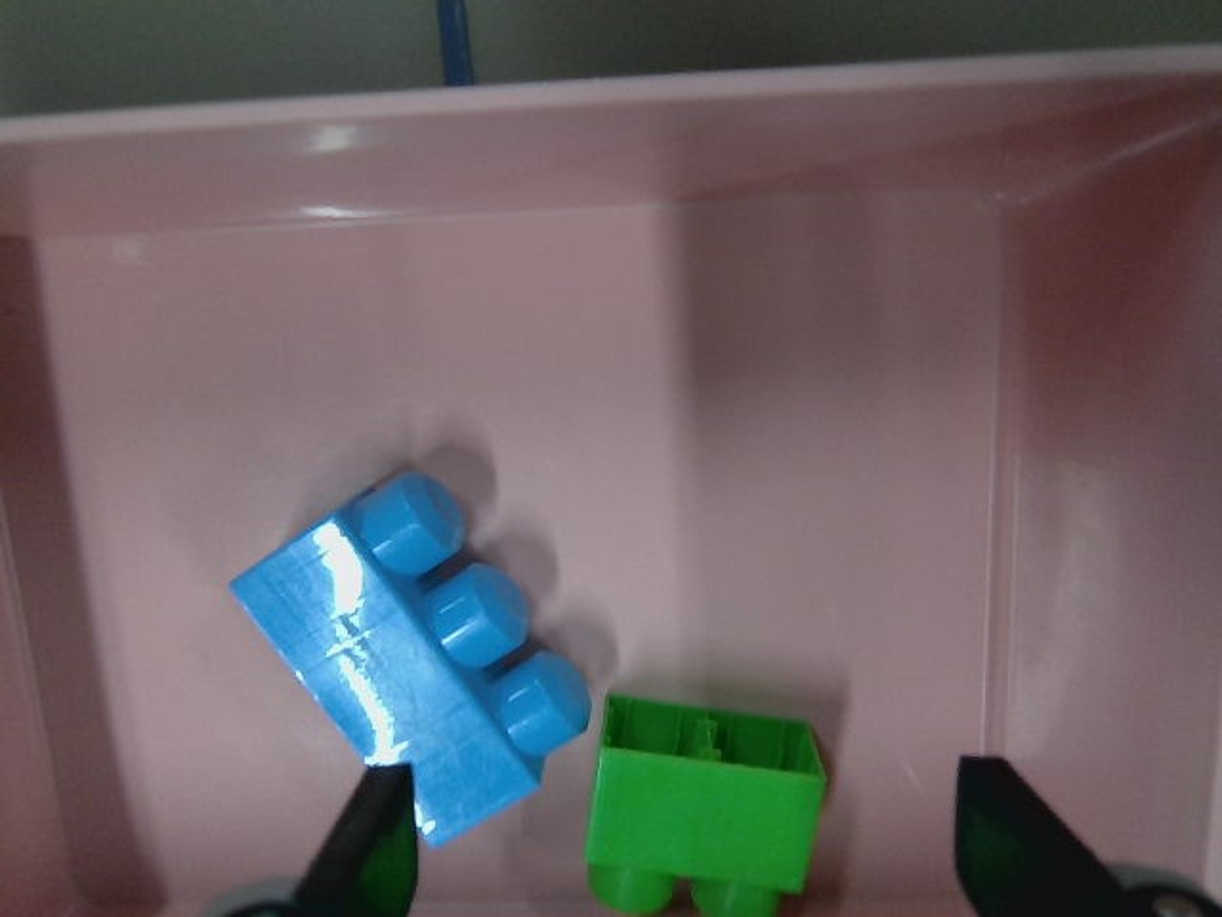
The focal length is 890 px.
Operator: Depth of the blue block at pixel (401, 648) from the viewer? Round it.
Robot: 24 cm
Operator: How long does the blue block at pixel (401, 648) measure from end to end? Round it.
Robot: 10 cm
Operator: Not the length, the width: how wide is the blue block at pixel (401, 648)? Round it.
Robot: 6 cm
